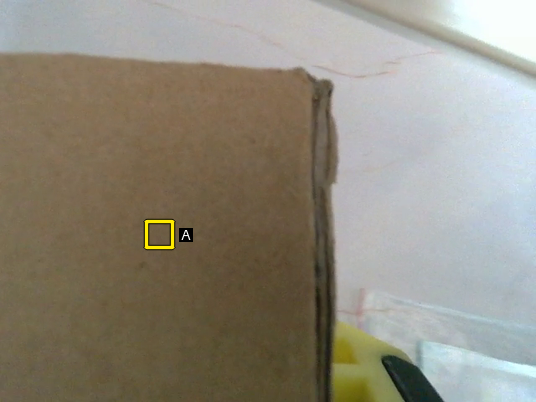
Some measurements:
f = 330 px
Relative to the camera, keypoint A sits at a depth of 5 centimetres.
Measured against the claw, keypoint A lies left.
